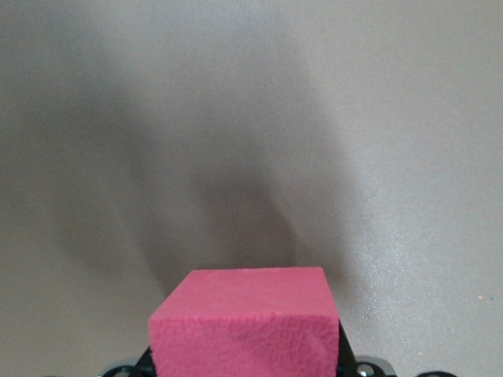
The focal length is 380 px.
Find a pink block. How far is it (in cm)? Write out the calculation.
Pixel: (245, 340)
Edge pixels: (151, 347), (338, 347)
Apparent span = 338 − 151 = 187 px
Actual span ≈ 5.8 cm
Distance from the camera = focal length × actual span / apparent span = 380 × 5.8 / 187 = 11.8 cm
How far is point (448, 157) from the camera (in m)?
0.187
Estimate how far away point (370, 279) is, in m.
0.190
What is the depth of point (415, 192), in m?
0.188
